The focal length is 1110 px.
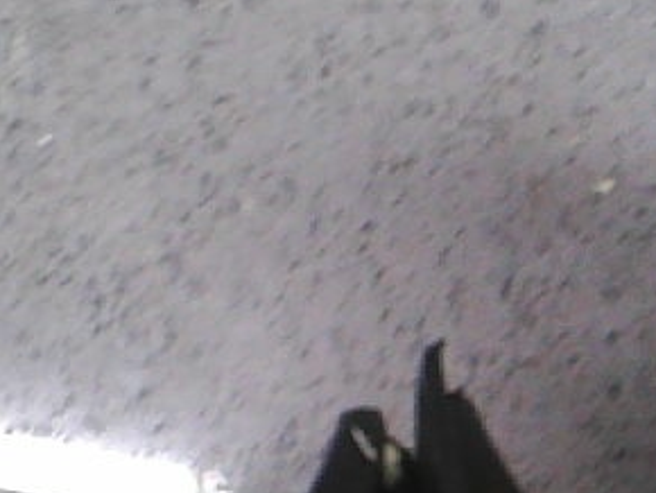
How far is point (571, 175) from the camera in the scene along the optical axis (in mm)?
235

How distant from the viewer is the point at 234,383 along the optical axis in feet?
0.75

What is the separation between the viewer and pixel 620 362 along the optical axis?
0.753ft

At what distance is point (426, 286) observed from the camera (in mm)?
232

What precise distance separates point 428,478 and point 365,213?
139mm

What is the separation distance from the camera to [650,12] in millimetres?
240

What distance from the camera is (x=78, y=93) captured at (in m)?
0.24

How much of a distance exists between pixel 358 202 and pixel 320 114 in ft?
0.07

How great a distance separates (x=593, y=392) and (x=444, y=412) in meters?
0.13

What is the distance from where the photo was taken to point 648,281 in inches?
9.13

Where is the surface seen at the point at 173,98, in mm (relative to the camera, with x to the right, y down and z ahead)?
(-33, -32, 238)

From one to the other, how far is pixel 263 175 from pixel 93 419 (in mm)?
60

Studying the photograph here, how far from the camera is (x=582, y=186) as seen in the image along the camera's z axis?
9.24 inches

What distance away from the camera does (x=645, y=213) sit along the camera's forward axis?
23.4 cm

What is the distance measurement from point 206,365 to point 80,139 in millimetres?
55

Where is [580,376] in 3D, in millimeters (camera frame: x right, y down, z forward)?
(52, 27, 229)

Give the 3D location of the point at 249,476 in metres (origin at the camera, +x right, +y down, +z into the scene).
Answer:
(-0.015, 0.046, 0.227)

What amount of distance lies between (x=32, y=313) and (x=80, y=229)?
0.063ft
